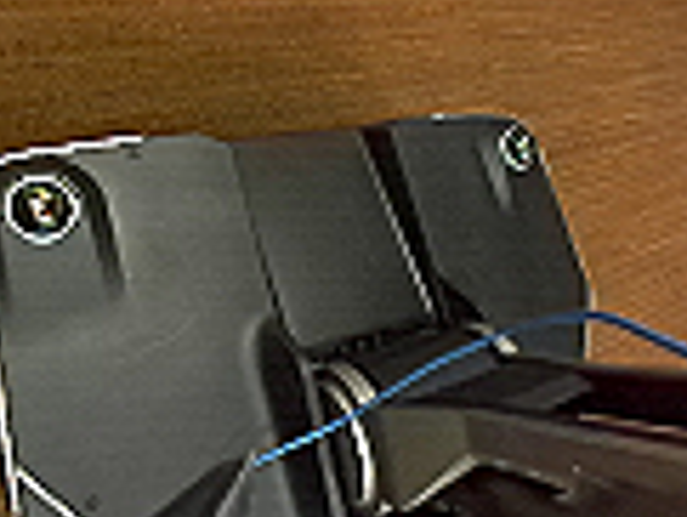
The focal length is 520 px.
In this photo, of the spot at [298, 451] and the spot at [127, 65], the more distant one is the spot at [127, 65].
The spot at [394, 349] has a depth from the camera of 447 millimeters.
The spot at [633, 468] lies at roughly 212 millimeters from the camera.
